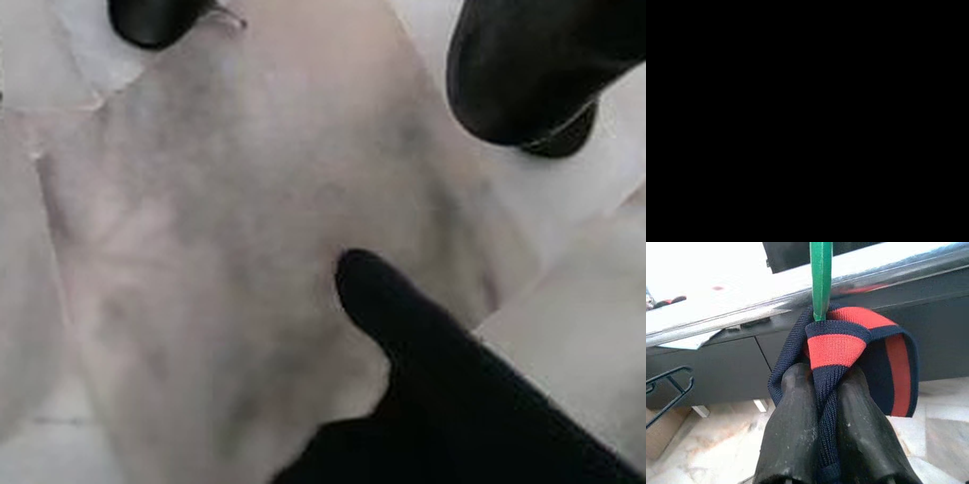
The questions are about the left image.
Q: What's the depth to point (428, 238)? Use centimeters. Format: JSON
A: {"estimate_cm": 65}
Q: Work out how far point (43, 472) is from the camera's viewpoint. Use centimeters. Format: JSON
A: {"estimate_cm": 63}
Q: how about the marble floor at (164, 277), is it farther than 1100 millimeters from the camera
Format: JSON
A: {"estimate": false}
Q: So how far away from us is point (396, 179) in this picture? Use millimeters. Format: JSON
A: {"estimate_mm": 642}
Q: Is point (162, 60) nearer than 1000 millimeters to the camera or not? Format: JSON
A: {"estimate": true}
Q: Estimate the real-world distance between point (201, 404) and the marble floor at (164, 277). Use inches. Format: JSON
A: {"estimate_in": 4}
